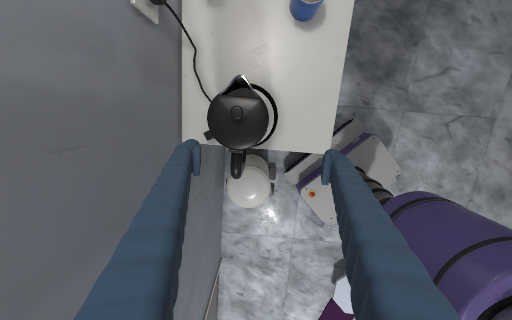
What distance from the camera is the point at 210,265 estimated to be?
4.133 ft

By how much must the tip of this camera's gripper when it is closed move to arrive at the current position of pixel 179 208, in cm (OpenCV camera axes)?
(-5.1, 2.8, -18.7)

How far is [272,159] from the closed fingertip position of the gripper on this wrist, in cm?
116.6

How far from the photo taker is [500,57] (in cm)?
127.4

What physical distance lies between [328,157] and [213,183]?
952mm

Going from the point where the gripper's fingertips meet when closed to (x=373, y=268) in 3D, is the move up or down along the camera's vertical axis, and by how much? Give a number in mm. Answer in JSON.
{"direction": "down", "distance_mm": 42}

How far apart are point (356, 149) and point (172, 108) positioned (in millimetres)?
1036

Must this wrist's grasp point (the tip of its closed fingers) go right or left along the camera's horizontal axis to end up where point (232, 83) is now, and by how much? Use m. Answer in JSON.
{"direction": "left", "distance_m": 0.052}

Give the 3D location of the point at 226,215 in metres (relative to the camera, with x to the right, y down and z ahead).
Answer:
(-0.226, 0.426, 1.572)

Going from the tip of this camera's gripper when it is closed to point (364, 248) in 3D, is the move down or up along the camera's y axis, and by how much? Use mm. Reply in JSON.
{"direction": "down", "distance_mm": 39}

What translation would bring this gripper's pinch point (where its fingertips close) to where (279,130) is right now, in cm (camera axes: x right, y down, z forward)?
(6.1, -8.7, 30.2)

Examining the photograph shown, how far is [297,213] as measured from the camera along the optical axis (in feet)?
5.08

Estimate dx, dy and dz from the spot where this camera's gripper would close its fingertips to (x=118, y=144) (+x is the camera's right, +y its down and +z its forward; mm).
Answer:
(-242, -26, 46)

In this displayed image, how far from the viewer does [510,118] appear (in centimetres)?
135.1

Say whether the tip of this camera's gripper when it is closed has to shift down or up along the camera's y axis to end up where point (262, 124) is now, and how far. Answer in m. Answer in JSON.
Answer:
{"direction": "up", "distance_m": 0.067}

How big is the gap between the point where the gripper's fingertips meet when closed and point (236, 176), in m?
0.14

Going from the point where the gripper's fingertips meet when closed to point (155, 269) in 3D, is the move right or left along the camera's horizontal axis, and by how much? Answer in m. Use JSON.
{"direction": "left", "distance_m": 0.042}

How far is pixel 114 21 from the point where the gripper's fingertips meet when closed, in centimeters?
31.2

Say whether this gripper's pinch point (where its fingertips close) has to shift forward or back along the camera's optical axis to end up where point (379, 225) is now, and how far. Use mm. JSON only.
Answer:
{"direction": "back", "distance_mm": 196}

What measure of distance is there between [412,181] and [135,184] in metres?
1.73
